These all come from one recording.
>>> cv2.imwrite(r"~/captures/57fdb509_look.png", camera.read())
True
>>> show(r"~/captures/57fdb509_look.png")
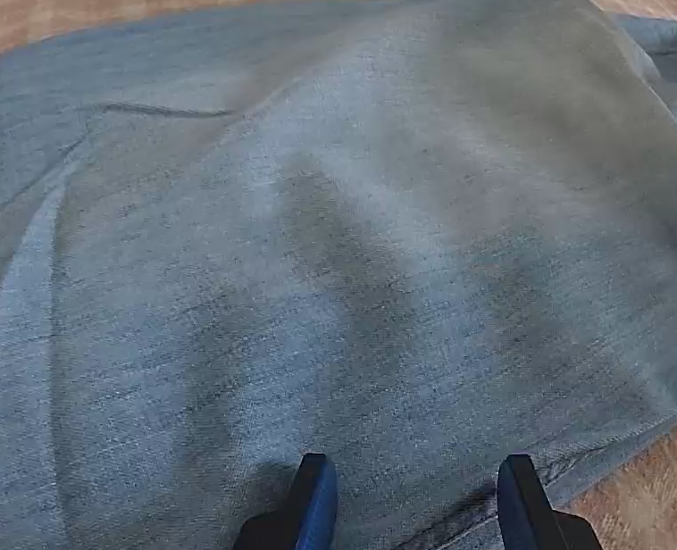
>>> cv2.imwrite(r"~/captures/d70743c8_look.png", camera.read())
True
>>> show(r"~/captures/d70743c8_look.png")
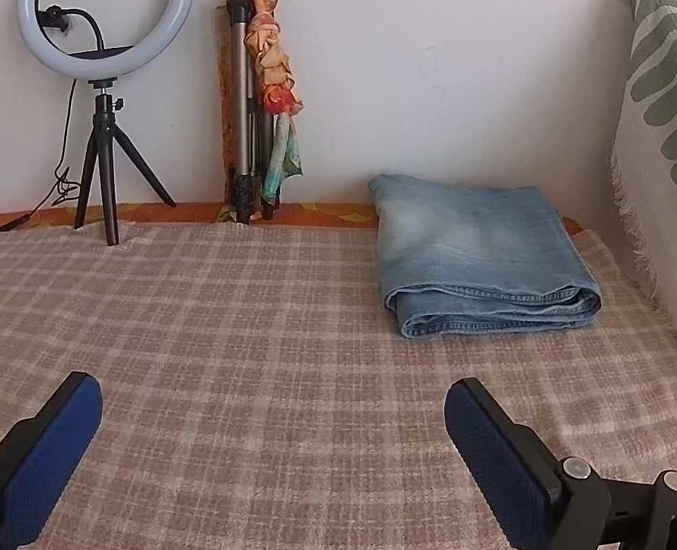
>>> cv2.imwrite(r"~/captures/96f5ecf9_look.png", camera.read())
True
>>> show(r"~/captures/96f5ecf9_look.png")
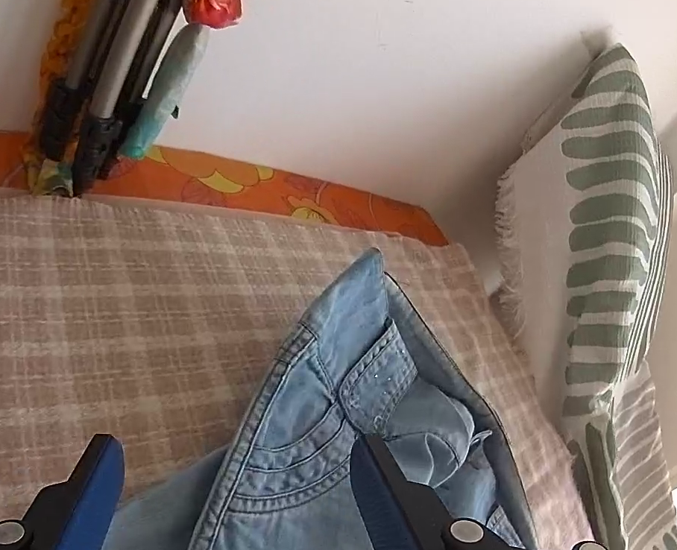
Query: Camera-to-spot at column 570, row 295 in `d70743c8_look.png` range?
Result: about 389 millimeters
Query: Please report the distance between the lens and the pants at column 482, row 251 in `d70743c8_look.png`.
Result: about 448 millimeters
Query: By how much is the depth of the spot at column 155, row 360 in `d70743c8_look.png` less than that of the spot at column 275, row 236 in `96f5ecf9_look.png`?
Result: 67 millimeters
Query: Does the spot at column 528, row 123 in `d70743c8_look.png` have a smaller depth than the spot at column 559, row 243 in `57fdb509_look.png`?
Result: no
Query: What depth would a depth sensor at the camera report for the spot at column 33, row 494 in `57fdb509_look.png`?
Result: about 104 millimeters
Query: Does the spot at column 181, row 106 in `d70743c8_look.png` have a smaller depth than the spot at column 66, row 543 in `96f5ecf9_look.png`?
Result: no
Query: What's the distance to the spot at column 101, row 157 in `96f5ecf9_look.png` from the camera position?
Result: about 272 millimeters
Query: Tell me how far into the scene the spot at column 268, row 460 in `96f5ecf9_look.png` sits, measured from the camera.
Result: about 224 millimeters
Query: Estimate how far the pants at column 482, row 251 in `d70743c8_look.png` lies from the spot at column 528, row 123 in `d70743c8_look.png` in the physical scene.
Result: about 279 millimeters
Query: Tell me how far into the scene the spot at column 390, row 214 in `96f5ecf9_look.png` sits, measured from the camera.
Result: about 602 millimeters
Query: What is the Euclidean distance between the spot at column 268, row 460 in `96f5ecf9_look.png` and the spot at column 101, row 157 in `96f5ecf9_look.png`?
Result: about 223 millimeters
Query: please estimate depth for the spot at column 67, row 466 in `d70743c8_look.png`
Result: about 69 millimeters
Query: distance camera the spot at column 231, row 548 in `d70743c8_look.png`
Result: about 215 millimeters
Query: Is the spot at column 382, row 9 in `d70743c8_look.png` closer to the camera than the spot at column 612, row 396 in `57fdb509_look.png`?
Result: no
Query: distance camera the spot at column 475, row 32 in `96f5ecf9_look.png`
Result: about 429 millimeters
